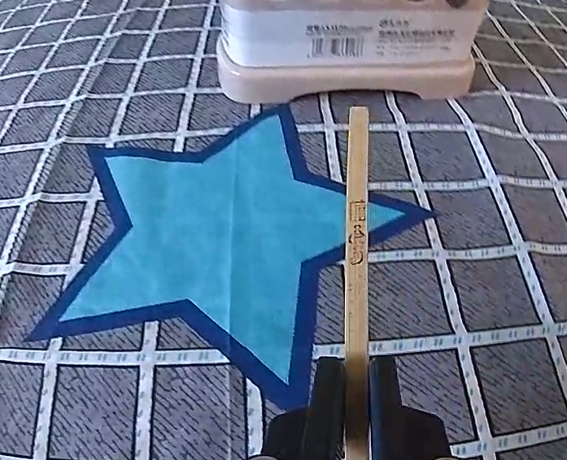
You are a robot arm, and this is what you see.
Of the spot at (106,161) and the spot at (560,310), the camera is closer to the spot at (560,310).
In the comparison between the spot at (420,395) and the spot at (211,86), the closer to the camera is the spot at (420,395).
By my estimate, the spot at (458,185) is 9 inches from the camera.
Taking the spot at (105,89) as the reference, the spot at (178,6) is farther away by 3 inches.
